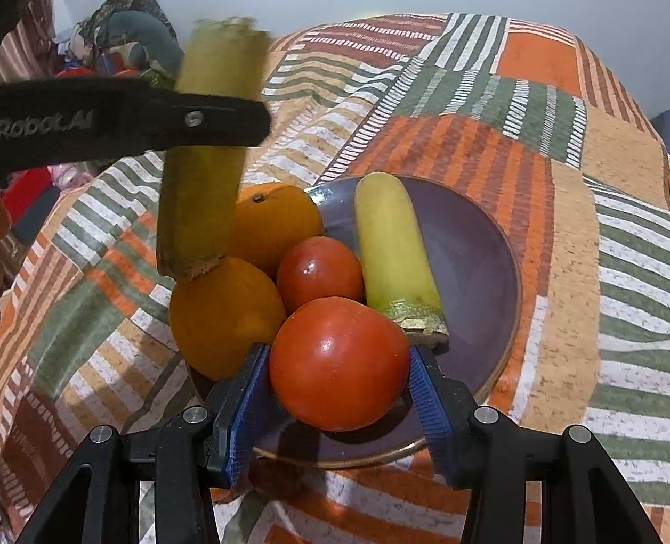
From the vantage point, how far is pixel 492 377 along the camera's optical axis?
12.0 cm

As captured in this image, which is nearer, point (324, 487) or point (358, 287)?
point (324, 487)

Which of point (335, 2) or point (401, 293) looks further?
point (335, 2)

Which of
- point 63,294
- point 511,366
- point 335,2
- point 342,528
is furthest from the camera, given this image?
point 335,2

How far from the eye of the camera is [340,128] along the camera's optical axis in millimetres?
291

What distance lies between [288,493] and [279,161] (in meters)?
0.246

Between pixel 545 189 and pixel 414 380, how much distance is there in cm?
18.7

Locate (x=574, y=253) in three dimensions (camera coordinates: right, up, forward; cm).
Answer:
(14.7, 1.2, 16.3)

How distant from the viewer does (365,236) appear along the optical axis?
17.4cm

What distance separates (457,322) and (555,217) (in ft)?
0.365

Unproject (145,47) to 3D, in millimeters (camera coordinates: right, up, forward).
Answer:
(-848, 1003, 1035)

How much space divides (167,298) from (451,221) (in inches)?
7.95

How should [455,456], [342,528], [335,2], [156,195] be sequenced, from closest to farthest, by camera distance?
[455,456] → [342,528] → [156,195] → [335,2]

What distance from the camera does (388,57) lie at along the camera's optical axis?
37.7cm

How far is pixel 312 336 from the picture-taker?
0.102 metres

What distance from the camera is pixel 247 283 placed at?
0.472 feet

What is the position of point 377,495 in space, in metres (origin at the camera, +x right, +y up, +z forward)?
(0.018, -0.093, 0.114)

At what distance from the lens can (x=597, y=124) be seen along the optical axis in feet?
0.791

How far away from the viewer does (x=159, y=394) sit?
0.547 ft

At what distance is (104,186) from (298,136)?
9.55 inches

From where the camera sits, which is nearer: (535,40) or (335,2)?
(535,40)

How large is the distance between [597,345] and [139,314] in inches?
11.86

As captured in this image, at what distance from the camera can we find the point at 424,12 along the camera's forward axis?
86.0 cm
